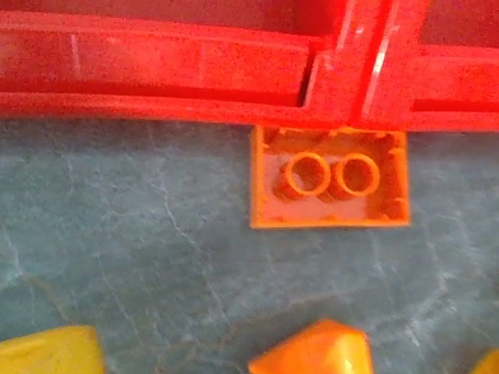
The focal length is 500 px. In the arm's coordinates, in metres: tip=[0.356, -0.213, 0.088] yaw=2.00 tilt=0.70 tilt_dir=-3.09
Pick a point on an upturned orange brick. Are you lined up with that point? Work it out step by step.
Upturned orange brick: at (328, 175)
Going straight down, the gripper lands at: (255, 313)
Offset right in the image: about 0.020 m
Offset up in the image: about 0.043 m
Image right, in the arm's axes = (cos(yaw), sin(yaw)) = (cos(2.00), sin(2.00)) = (-0.416, 0.909)
Image up, in the arm's axes = (-sin(yaw), cos(yaw)) = (-0.909, -0.416)
Move = offset right * image right + offset up * image up = 0.020 * (-0.416, 0.909) + 0.043 * (-0.909, -0.416) = (-0.047, 0.000) m
New position = tip + move = (0.356, -0.213) + (-0.047, 0.000) = (0.309, -0.213) m
Length of the move = sqrt((-0.047)^2 + 0.000^2) = 0.047 m
Lined up (within 0.02 m)? 0.047 >= 0.02, so no
